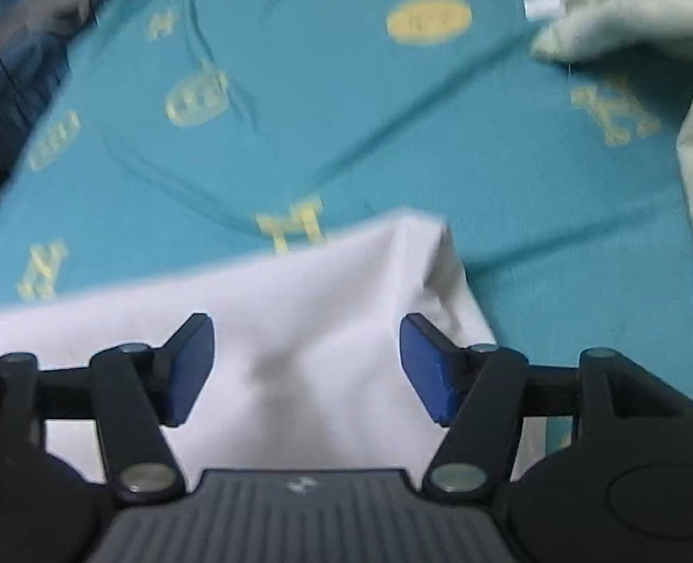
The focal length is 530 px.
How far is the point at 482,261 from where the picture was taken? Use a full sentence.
The distance between the lens and the point at 482,261 is 22.7 cm.
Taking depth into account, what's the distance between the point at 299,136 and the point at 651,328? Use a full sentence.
Taking depth into account, the point at 299,136 and the point at 651,328 are 23.3 cm apart.
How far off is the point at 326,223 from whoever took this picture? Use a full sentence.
By my estimate, the point at 326,223 is 26.9 cm from the camera.
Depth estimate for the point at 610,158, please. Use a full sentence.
The point at 610,158 has a depth from the camera of 25.2 cm.
